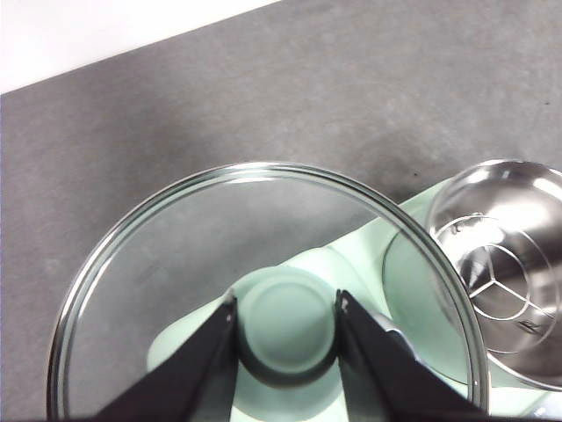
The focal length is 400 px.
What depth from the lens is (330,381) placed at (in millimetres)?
112

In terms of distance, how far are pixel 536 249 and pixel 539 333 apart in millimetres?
70

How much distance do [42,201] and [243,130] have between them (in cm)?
21.2

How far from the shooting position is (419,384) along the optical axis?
74 millimetres

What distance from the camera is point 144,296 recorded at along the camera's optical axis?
368 millimetres

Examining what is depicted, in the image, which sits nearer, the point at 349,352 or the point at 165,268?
the point at 349,352

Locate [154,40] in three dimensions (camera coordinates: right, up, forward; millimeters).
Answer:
(-156, 202, 473)

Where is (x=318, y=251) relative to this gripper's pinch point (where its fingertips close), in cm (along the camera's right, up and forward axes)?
(2.4, -0.3, 20.2)

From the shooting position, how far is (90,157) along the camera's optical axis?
1.353 ft

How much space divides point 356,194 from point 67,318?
11.8 centimetres

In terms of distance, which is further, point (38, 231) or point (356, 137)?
point (356, 137)

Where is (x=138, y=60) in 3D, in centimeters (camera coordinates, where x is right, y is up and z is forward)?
(-17.2, 17.4, 46.3)

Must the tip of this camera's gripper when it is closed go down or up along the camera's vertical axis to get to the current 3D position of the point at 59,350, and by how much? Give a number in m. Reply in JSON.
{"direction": "down", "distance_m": 0.018}

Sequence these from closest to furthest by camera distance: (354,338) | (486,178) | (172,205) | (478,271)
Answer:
(354,338), (172,205), (486,178), (478,271)

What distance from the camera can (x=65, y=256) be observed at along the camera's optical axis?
0.37 meters

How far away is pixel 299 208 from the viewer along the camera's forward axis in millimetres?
412

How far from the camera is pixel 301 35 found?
500 millimetres

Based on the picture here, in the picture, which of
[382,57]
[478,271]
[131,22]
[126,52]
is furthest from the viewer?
[382,57]

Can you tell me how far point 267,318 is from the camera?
0.344 feet

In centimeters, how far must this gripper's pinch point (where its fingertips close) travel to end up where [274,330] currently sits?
2.0

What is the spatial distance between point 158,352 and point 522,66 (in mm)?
549

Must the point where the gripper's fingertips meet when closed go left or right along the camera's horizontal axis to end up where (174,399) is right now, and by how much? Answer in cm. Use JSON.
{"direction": "left", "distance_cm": 2.1}

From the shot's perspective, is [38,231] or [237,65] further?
[237,65]

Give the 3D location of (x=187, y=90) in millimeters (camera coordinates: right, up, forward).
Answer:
(-113, 137, 452)

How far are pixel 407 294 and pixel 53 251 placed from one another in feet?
1.05

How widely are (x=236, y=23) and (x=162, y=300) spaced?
0.34 m

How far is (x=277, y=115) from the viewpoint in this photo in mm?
451
